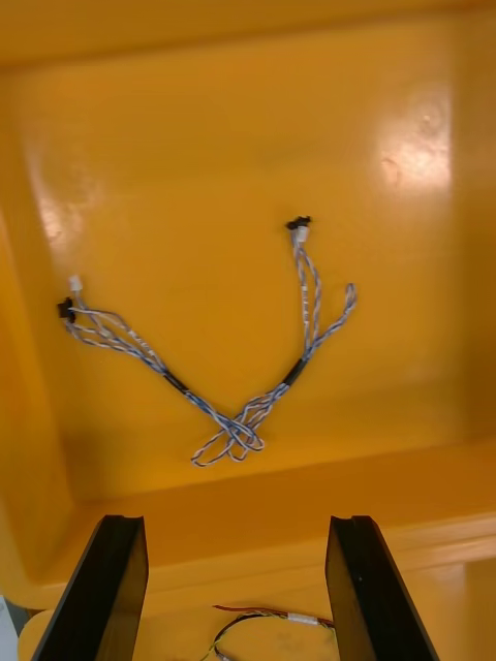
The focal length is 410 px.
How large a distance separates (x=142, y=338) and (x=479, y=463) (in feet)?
0.76

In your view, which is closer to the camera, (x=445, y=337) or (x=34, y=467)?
(x=34, y=467)

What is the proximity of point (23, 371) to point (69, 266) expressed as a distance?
0.223 ft

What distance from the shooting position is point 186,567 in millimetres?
219

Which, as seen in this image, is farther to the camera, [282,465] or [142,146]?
[282,465]

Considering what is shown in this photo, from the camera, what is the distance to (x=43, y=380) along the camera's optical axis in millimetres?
256

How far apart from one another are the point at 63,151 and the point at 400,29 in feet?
0.67

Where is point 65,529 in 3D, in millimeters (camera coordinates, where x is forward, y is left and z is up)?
(253, 109, -125)

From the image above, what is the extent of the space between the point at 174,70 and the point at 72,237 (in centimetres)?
11.0

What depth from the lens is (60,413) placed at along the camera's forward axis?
0.26 metres

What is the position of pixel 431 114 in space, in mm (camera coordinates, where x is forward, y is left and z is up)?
(240, -114, 128)

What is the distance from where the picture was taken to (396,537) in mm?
222

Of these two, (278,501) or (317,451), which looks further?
(317,451)

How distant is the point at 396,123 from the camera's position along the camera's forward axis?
239mm

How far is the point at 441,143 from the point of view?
243 millimetres

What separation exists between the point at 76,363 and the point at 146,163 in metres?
0.13

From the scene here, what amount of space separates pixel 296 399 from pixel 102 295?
0.14m

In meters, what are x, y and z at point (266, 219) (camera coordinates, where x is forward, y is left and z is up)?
(0.246, -0.016, 0.067)

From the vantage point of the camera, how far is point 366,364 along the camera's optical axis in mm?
268

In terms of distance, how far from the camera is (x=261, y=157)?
23.9 cm

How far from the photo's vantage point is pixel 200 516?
0.820ft
